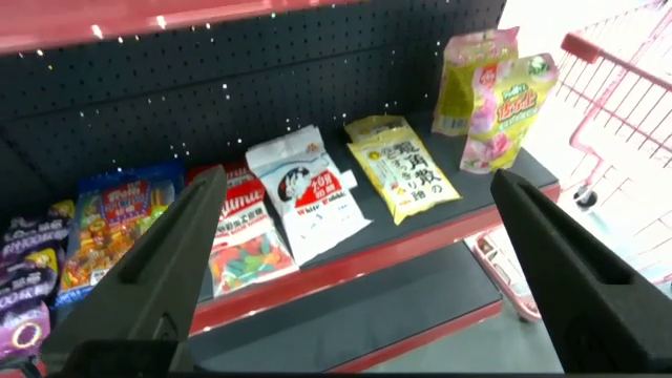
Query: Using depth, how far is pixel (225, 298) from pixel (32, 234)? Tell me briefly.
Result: The direct distance between pixel (225, 298) and pixel (32, 234) works out to 34.2 centimeters.
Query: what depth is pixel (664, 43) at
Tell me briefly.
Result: Pixel (664, 43) lies at roughly 75.8 centimeters from the camera.
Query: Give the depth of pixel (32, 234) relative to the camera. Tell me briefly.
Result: The depth of pixel (32, 234) is 54.8 centimeters.
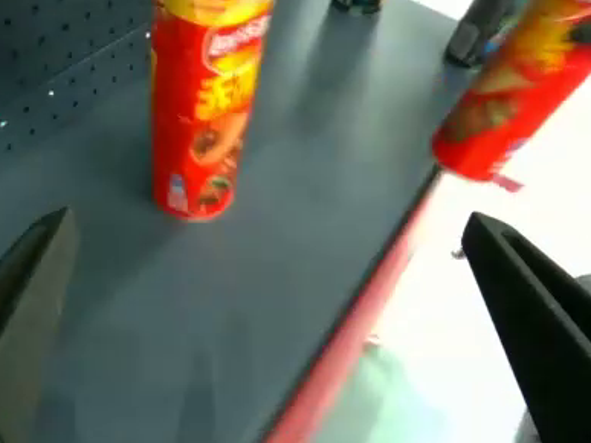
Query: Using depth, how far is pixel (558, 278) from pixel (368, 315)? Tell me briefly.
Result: The direct distance between pixel (558, 278) and pixel (368, 315) works out to 27.6 centimeters.
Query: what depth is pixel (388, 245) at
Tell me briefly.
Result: Pixel (388, 245) lies at roughly 41.7 centimeters from the camera.
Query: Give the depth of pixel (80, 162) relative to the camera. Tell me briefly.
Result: The depth of pixel (80, 162) is 40.9 centimeters.
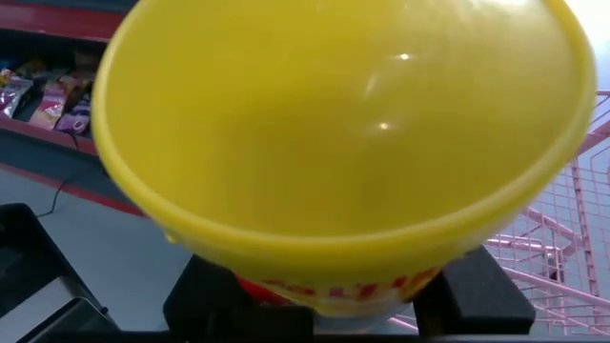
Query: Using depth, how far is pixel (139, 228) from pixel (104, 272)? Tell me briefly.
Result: The direct distance between pixel (139, 228) and pixel (104, 272) works out to 20.6 centimeters.
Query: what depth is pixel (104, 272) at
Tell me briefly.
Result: Pixel (104, 272) lies at roughly 122.2 centimeters from the camera.
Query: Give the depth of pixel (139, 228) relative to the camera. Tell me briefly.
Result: The depth of pixel (139, 228) is 129.0 centimeters.
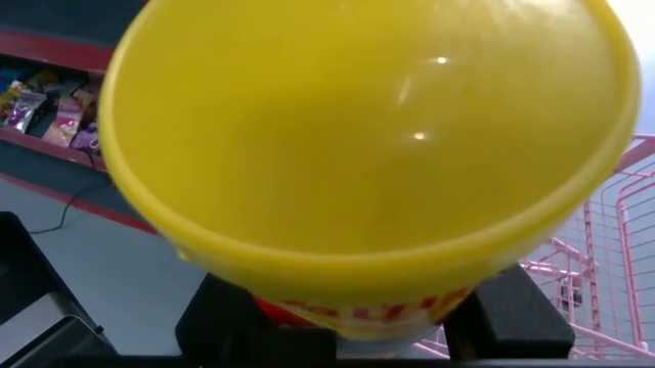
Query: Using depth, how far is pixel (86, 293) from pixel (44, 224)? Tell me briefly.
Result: The direct distance between pixel (86, 293) and pixel (44, 224) works out to 43.1 centimeters.
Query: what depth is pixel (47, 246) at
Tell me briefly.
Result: Pixel (47, 246) lies at roughly 141.2 centimeters from the camera.
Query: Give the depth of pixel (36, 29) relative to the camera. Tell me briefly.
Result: The depth of pixel (36, 29) is 56.4 centimeters.
